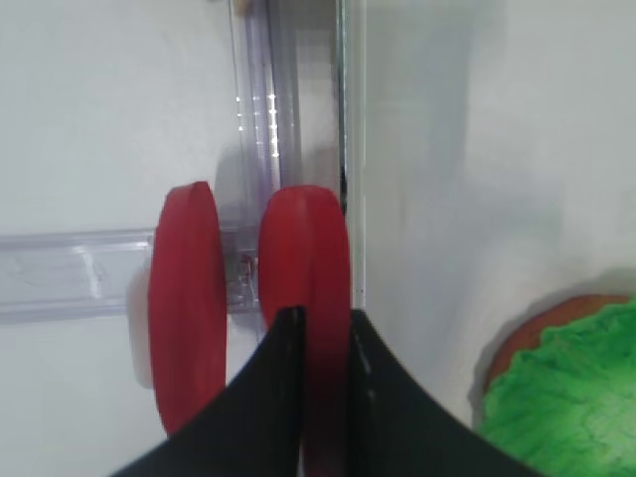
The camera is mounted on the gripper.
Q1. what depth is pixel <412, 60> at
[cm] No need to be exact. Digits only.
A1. 18

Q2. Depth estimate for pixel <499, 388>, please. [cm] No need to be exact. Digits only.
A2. 19

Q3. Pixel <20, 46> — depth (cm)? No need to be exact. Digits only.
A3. 17

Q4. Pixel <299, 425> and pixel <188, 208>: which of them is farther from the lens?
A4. pixel <188, 208>

